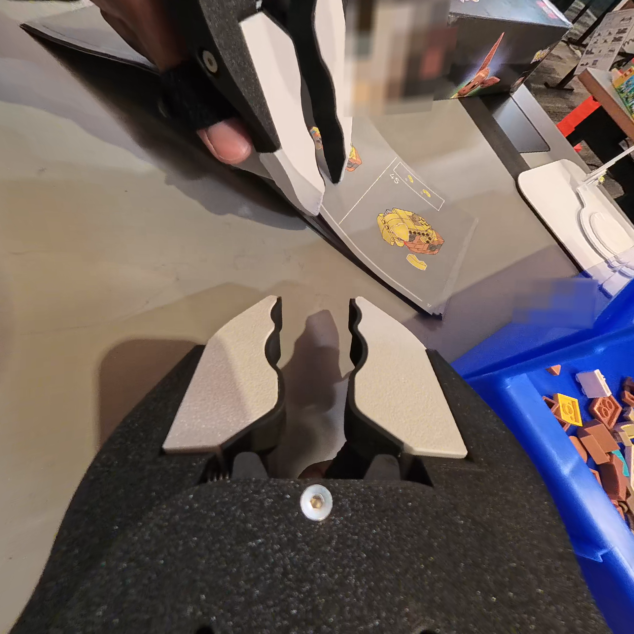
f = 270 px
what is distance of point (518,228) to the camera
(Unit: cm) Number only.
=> 27.6
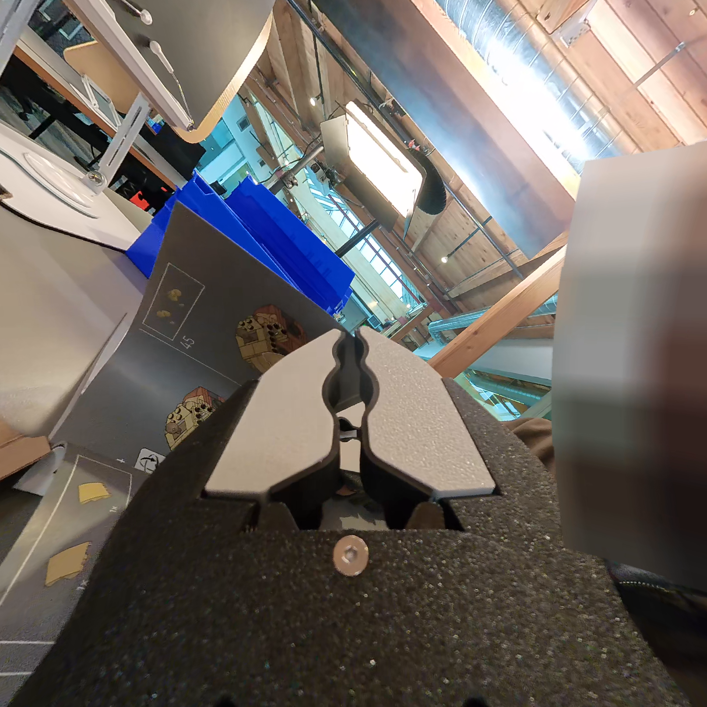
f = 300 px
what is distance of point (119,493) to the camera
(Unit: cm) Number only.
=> 11.0
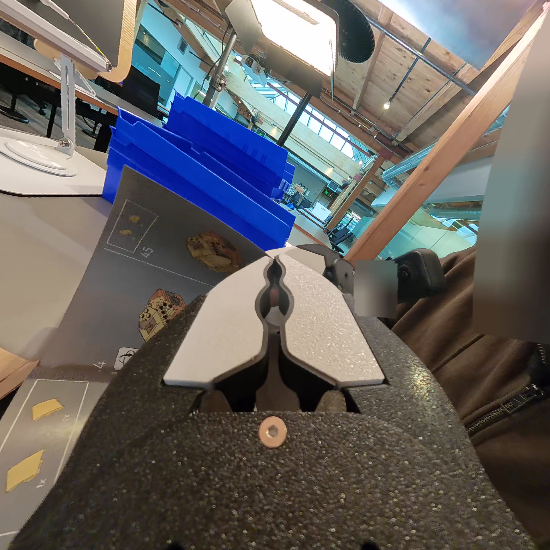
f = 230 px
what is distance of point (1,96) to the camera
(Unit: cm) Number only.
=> 245.6
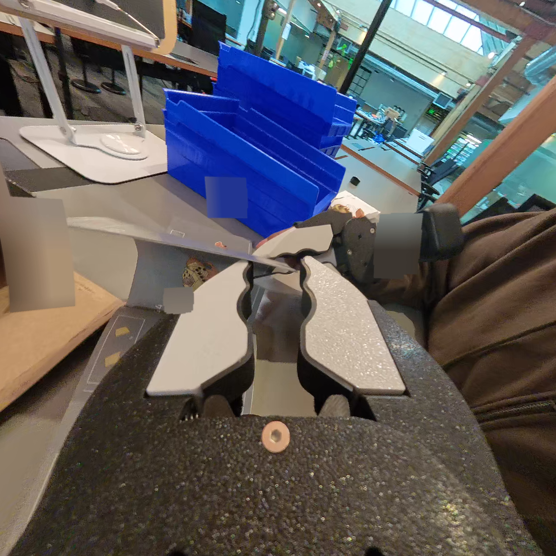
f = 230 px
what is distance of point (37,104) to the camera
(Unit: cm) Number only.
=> 176.7
